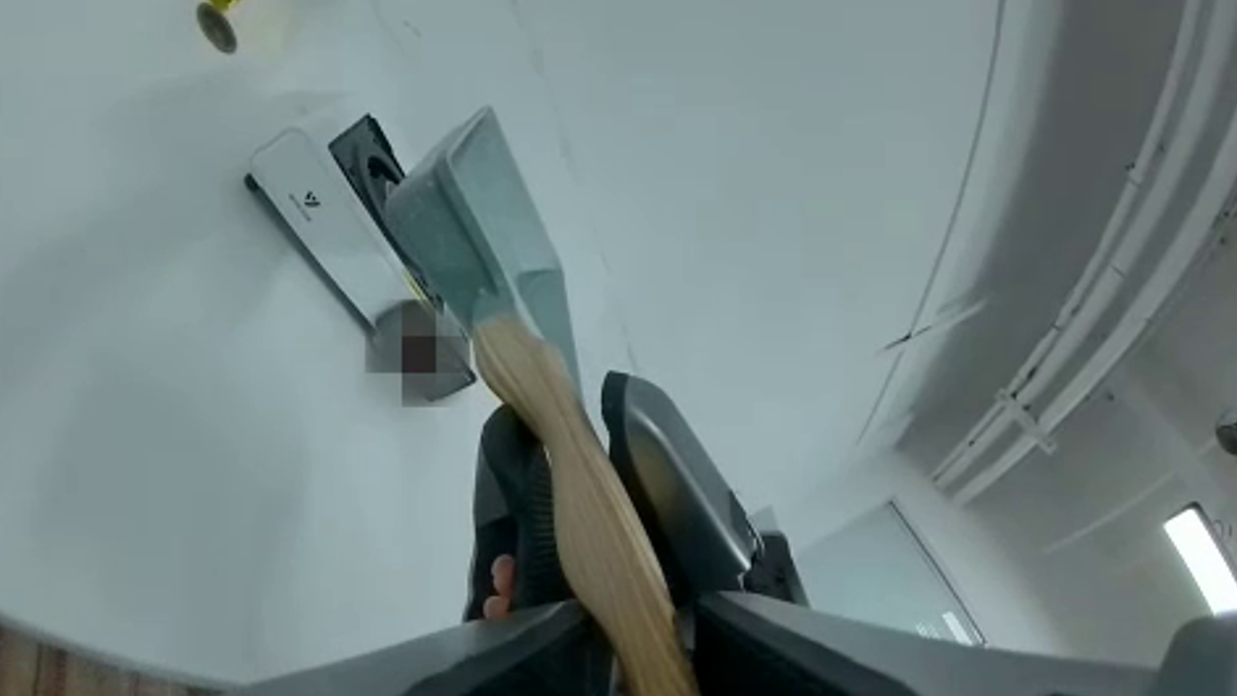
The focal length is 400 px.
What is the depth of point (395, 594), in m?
0.286
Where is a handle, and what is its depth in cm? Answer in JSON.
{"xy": [613, 571], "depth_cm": 9.3}
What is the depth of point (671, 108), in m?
0.558
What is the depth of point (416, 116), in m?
0.439
